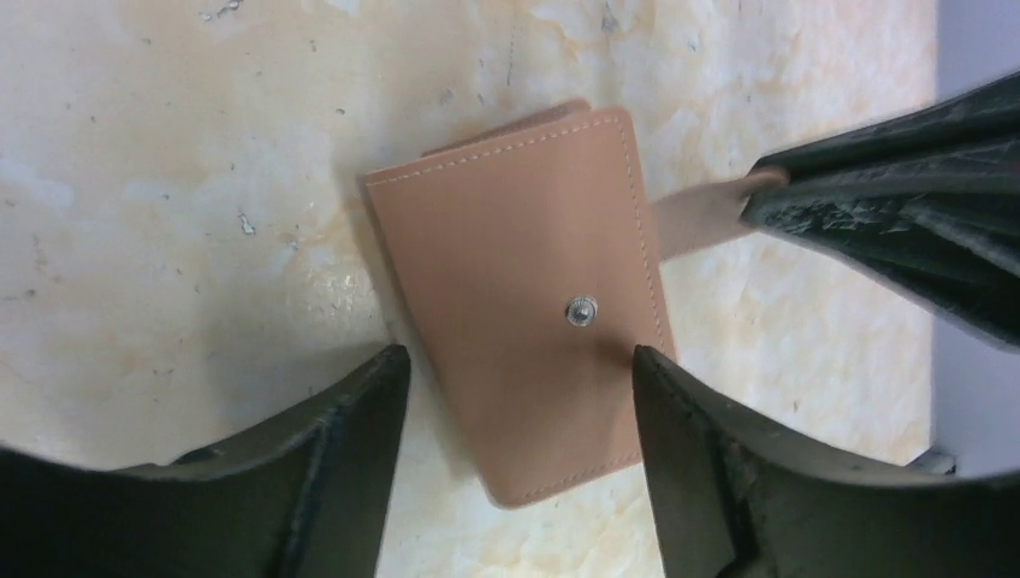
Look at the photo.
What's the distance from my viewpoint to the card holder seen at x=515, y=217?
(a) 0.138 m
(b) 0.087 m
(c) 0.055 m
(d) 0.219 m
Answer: a
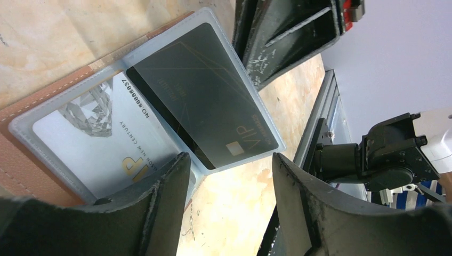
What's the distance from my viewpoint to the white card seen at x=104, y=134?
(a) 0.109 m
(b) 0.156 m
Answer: a
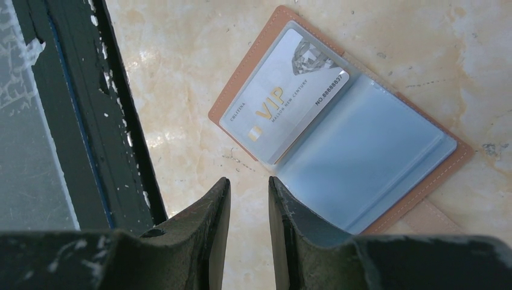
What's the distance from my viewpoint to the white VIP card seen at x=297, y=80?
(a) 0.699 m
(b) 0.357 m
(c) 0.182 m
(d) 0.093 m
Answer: c
